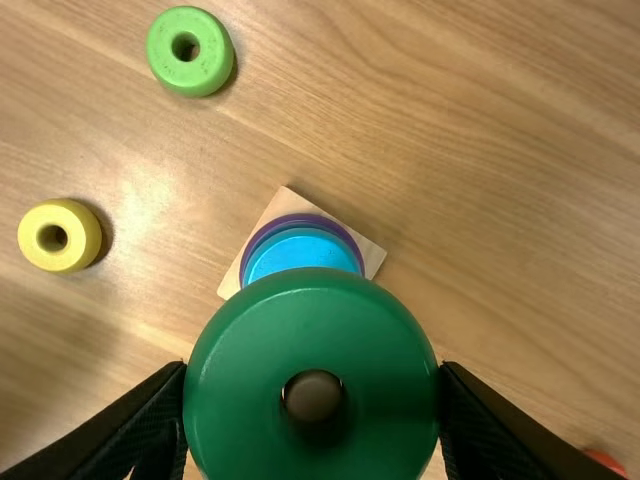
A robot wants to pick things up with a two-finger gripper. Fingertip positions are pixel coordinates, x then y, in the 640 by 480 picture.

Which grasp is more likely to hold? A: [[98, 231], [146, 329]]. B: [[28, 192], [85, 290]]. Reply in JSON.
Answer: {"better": "B", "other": "finger_hits_object"}

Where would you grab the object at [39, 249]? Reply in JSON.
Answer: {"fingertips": [[55, 183], [82, 284]]}

